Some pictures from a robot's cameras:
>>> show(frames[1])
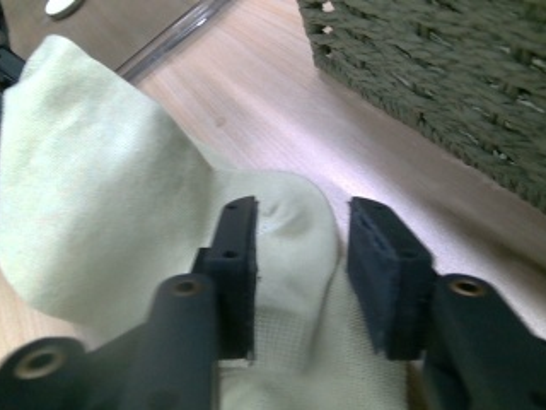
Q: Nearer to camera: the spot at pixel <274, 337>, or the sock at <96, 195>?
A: the spot at pixel <274, 337>
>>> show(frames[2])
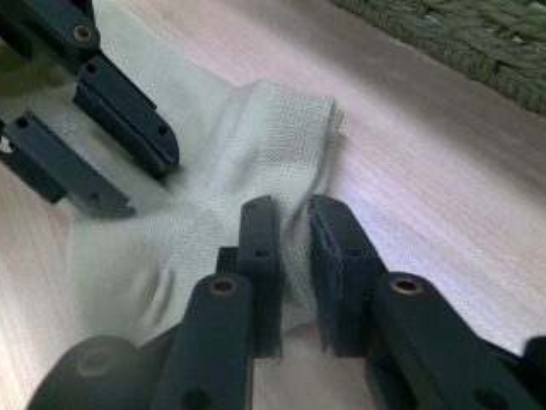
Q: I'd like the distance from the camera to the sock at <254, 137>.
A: 10.1 centimetres
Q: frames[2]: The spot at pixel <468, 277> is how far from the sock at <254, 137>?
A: 6.9 centimetres
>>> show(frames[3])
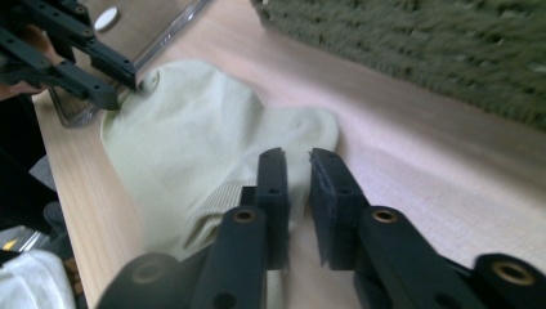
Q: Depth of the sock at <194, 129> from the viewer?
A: 17.7 centimetres
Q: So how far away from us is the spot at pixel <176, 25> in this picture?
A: 26.3 centimetres
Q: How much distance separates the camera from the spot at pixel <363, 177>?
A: 12.5 centimetres
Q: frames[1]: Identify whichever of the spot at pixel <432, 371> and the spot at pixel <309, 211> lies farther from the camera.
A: the spot at pixel <309, 211>
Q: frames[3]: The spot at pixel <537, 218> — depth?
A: 9.4 centimetres
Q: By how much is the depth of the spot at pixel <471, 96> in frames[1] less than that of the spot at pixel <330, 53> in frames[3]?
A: 6.1 centimetres
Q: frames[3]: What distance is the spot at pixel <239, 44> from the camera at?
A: 21.1 centimetres
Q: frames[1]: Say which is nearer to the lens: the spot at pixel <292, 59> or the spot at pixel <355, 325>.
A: the spot at pixel <355, 325>
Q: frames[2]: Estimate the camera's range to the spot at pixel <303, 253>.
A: 9.3 centimetres
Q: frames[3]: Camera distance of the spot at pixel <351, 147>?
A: 13.5 centimetres
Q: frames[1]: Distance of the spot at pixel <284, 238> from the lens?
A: 11.3 centimetres
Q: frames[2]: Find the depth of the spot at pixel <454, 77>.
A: 12.8 centimetres
